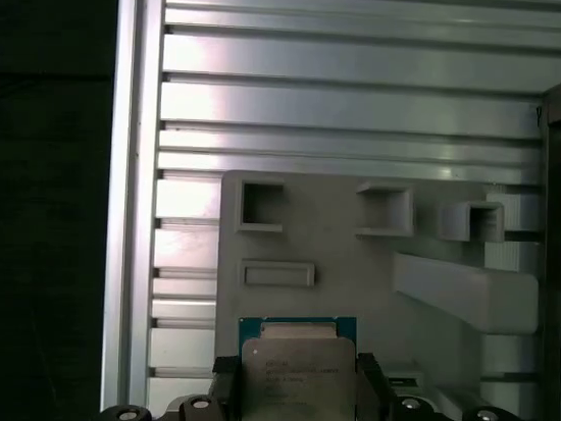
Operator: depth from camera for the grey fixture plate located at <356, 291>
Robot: Estimated at 327 mm.
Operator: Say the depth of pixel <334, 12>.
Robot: Around 340 mm.
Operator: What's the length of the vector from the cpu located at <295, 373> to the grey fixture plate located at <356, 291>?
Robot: I get 187 mm.
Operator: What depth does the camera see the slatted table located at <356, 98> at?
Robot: I'd say 339 mm.
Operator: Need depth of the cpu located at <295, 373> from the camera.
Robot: Maybe 148 mm.
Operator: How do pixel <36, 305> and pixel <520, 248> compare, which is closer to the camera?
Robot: Pixel <520, 248> is closer.
